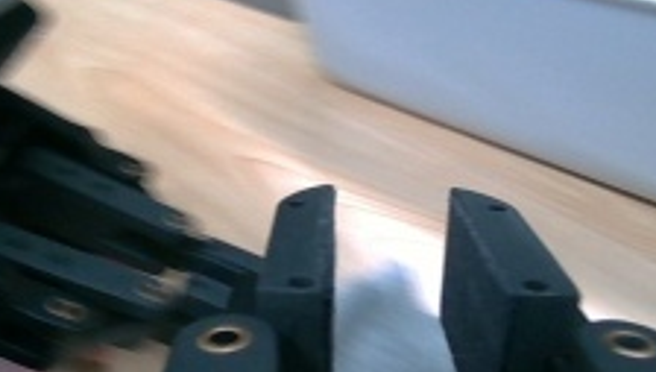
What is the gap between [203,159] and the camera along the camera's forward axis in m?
0.271

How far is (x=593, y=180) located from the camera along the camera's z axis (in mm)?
223

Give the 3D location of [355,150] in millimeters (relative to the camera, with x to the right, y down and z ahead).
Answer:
(11, -14, 257)

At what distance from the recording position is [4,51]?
0.142 m

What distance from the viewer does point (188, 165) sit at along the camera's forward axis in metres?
0.271

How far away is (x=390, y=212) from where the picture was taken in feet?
0.759

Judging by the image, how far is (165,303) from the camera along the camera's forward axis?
16.2 cm

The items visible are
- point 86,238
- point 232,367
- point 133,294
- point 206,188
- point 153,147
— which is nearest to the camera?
point 232,367

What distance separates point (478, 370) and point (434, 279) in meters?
0.121

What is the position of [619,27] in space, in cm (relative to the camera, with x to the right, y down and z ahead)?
(7.8, -4.2, 17.2)

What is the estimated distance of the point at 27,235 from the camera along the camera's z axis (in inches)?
6.13

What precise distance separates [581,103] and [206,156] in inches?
5.91

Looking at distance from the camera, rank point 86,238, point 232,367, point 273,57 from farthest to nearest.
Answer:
point 273,57 → point 86,238 → point 232,367

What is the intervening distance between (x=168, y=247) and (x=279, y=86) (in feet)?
0.434

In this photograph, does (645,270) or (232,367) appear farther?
(645,270)

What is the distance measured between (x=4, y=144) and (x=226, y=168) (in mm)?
104

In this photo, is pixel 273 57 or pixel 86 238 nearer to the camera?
pixel 86 238

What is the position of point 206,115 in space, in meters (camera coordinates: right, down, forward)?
(-0.055, -0.032, 0.293)

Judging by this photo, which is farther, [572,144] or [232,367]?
[572,144]

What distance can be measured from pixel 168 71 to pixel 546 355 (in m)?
0.281

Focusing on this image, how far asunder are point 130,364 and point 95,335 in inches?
2.46

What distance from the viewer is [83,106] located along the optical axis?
31.6 cm

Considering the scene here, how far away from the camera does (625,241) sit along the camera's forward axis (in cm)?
20.3
